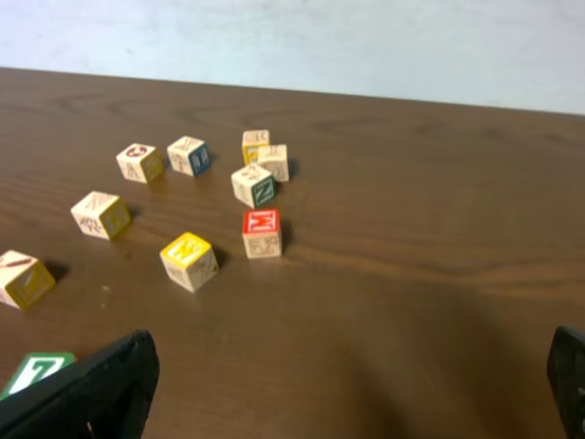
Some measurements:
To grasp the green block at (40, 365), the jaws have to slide left.
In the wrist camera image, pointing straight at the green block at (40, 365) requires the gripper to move down.
